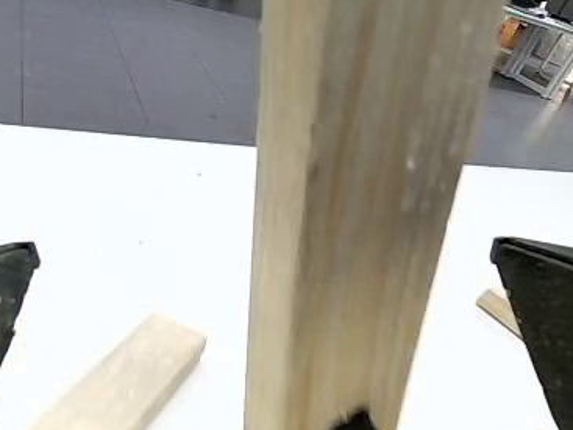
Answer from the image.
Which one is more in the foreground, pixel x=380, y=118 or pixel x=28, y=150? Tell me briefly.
Pretty sure it's pixel x=380, y=118.
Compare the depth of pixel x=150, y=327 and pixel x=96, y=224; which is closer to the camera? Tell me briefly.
Pixel x=150, y=327 is nearer.
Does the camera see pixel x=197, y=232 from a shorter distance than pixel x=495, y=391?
No
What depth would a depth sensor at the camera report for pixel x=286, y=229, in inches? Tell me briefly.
It's about 2.6 inches away.
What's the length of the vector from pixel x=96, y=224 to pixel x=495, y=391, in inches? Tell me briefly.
Looks like 12.7 inches.
